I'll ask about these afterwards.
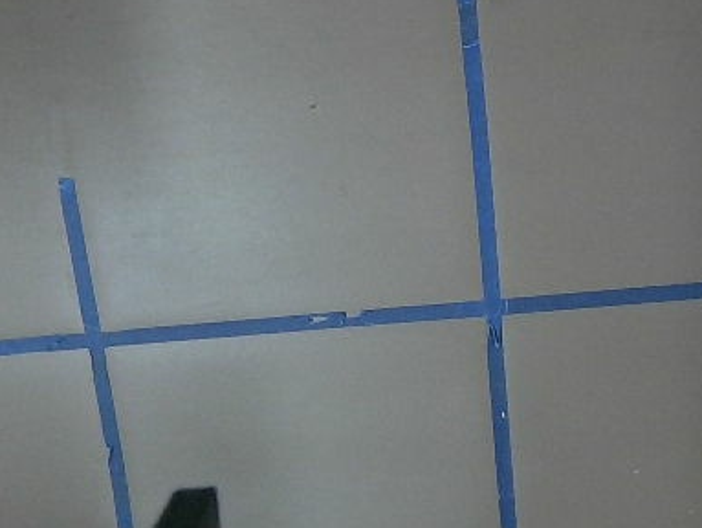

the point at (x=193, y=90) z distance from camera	0.49 m
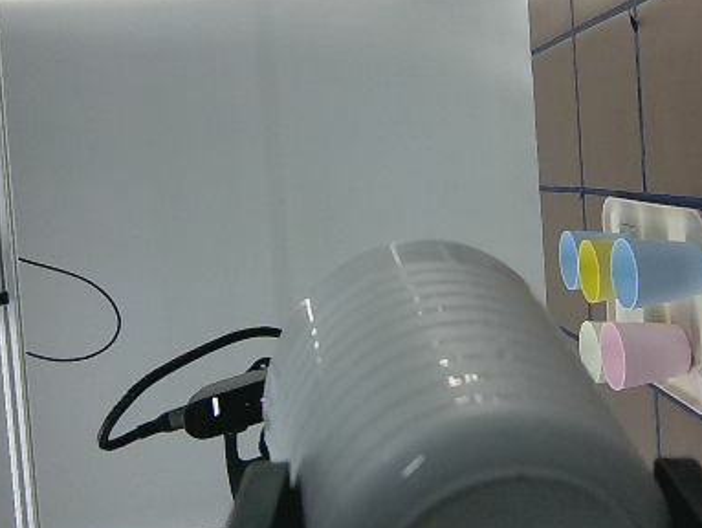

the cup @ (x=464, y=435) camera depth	0.12 m
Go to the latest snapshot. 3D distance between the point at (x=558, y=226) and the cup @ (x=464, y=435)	1.34 m
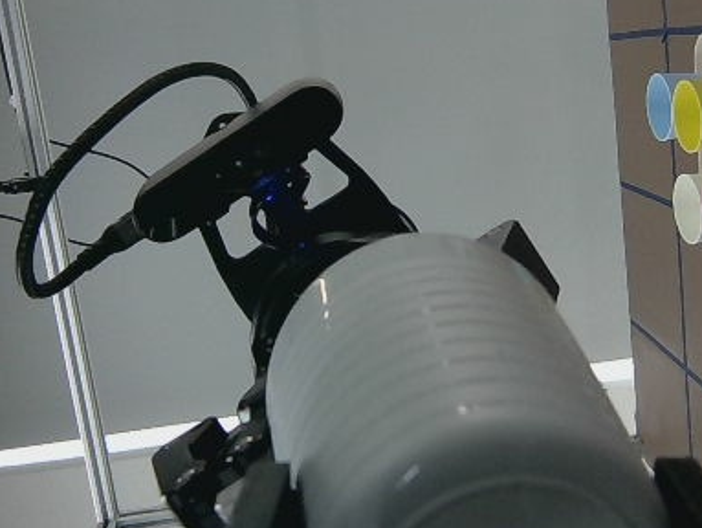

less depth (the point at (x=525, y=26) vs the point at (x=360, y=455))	the point at (x=360, y=455)
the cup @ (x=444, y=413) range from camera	0.13 m
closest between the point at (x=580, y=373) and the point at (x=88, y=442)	the point at (x=580, y=373)
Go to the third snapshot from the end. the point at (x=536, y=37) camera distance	0.46 m
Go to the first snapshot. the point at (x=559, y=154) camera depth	0.48 m
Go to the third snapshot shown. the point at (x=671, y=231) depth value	1.17 m
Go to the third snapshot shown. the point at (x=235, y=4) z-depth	2.25 m
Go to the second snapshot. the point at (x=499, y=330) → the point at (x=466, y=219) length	2.35 m
